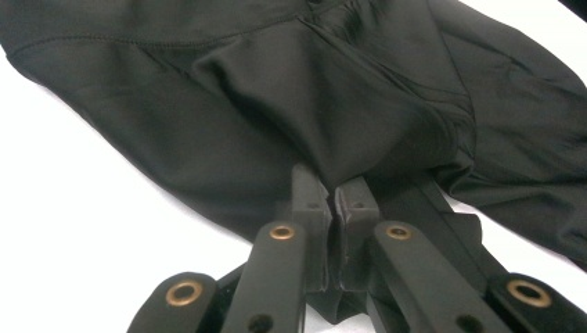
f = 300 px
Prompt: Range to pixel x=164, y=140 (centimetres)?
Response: 13.0 centimetres

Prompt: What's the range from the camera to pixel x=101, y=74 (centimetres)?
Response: 14.3 centimetres

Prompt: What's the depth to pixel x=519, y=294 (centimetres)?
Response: 5.5 centimetres

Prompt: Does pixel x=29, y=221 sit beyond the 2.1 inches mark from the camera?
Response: yep

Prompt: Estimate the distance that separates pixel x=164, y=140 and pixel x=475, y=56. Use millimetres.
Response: 236 millimetres

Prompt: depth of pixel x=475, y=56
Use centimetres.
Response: 23.3 centimetres

